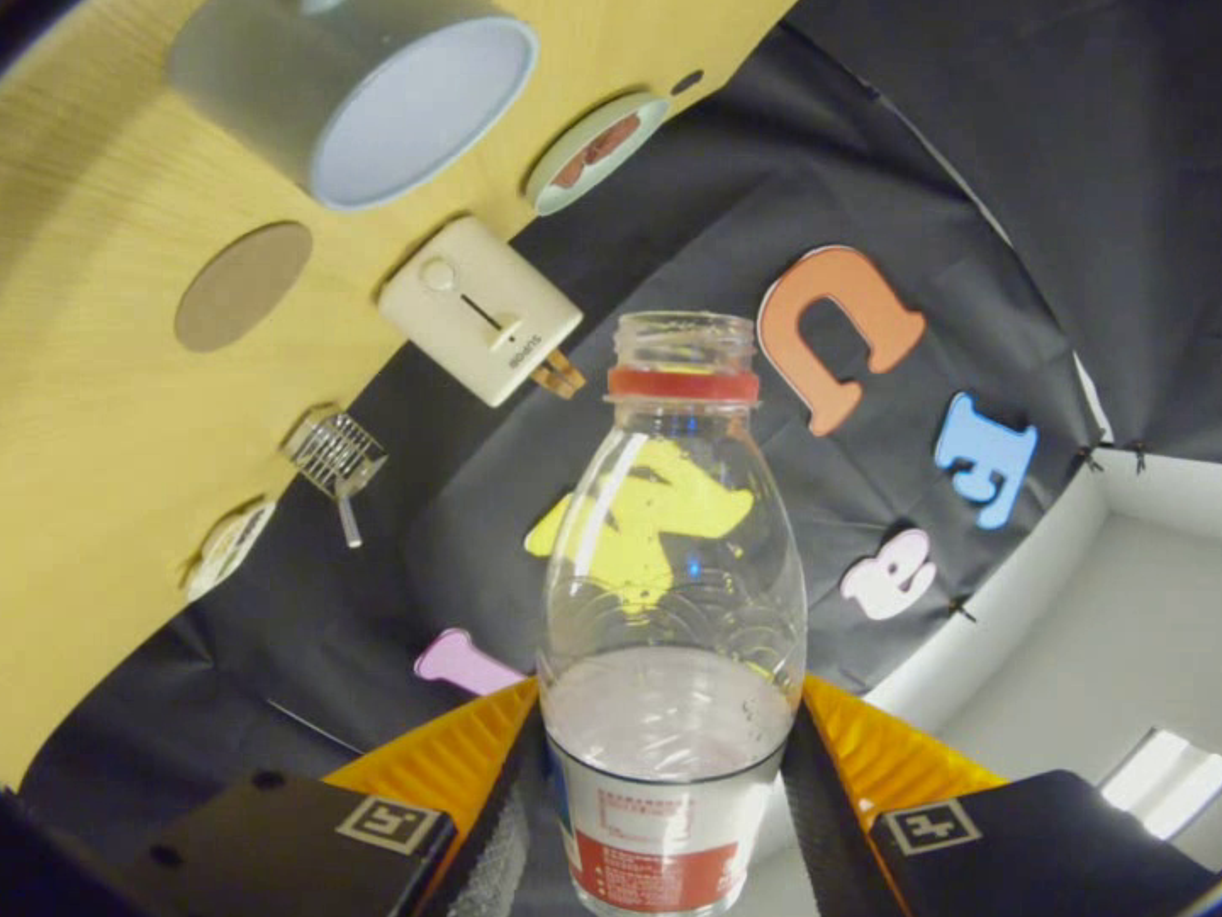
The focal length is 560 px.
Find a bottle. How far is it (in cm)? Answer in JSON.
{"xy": [676, 600], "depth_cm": 10.1}
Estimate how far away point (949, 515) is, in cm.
118.6
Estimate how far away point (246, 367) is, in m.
0.321
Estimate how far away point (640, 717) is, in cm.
9.9
